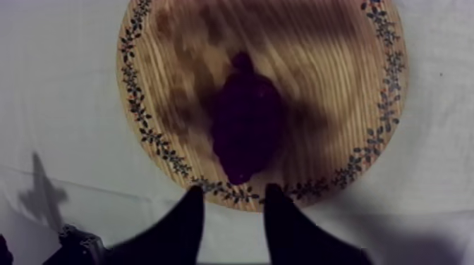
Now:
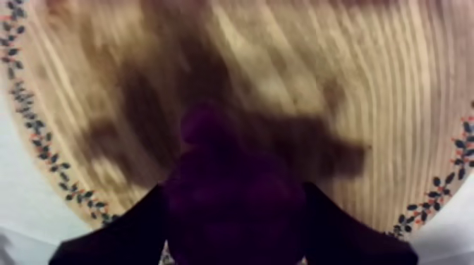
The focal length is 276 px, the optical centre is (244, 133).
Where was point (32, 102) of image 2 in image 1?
[136, 76]
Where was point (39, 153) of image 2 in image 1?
[131, 108]
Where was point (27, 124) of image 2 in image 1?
[129, 89]
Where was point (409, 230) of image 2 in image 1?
[359, 171]
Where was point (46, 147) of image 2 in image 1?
[138, 104]
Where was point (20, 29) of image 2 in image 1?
[137, 35]
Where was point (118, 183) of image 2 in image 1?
[180, 128]
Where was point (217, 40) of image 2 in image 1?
[243, 50]
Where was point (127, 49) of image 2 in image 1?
[199, 53]
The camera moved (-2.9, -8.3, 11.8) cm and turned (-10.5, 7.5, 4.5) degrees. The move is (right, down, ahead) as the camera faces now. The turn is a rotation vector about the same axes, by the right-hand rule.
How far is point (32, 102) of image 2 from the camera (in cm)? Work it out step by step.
Match in image 1: (136, 76)
Lens distortion: too large to triangulate
Estimated depth: about 13.5 cm
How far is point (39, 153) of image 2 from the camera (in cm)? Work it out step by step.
Match in image 1: (131, 108)
Lens distortion: too large to triangulate
Estimated depth: about 15.1 cm
